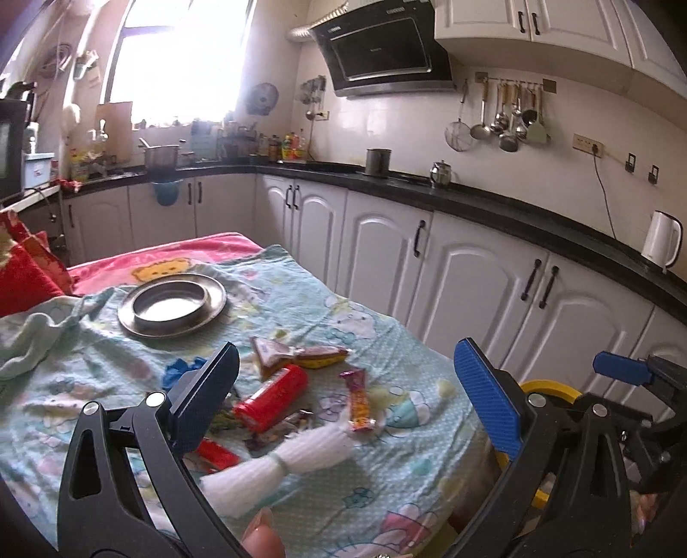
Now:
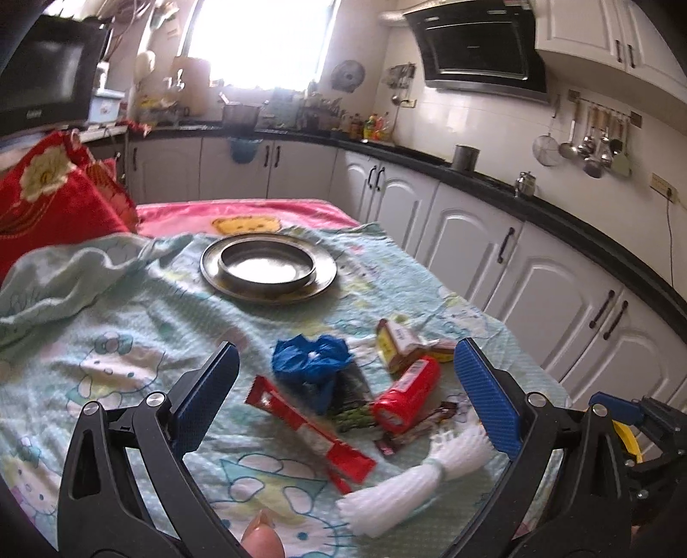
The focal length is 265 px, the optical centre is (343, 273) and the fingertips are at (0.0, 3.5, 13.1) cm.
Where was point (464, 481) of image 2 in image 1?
[329, 476]
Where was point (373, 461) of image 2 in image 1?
[237, 456]
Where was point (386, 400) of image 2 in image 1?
[243, 405]
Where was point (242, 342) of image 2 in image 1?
[146, 370]
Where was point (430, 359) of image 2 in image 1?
[293, 367]
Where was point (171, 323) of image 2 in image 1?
[99, 363]
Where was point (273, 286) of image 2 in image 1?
[171, 322]
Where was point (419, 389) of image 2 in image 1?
[273, 395]
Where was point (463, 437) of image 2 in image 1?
[309, 435]
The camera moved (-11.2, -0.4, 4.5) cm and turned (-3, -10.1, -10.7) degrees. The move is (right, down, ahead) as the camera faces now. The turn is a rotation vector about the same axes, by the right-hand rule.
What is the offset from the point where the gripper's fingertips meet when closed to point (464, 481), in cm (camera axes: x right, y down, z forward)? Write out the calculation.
In image 1: (329, 476)
Lens distortion: too large to triangulate
Estimated depth ≈ 15.3 cm
Right of the camera ≈ 10.2 cm
Down from the camera ≈ 17.6 cm
From the fingertips = (right, down, depth) - fingertips = (10.2, 17.6, 15.3) - (0.0, 3.5, 13.1) = (10.2, 14.1, 2.2) cm
Between the fingers? no
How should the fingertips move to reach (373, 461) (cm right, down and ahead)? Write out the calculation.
In image 1: (237, 456)
Lens distortion: too large to triangulate
Estimated depth ≈ 16.0 cm
Right of the camera ≈ 2.3 cm
Down from the camera ≈ 14.1 cm
From the fingertips = (right, down, depth) - fingertips = (2.3, 14.1, 16.0) - (0.0, 3.5, 13.1) = (2.3, 10.6, 2.9) cm
Between the fingers? no
